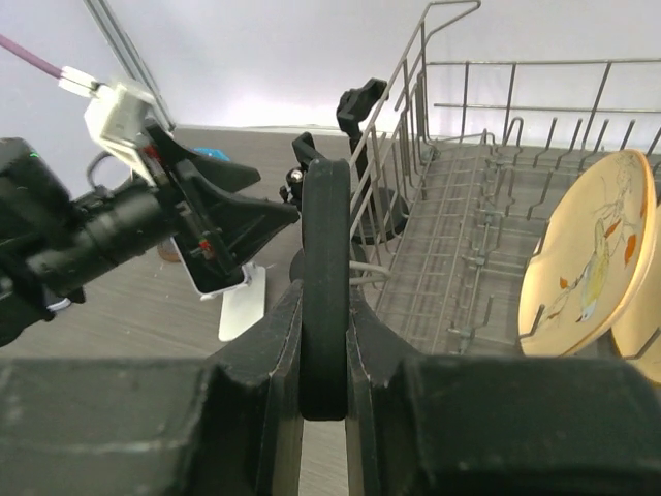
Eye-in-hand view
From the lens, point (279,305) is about 11.8 cm away.
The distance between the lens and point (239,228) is 33.6 cm.
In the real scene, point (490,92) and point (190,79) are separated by 61.9 cm, point to point.
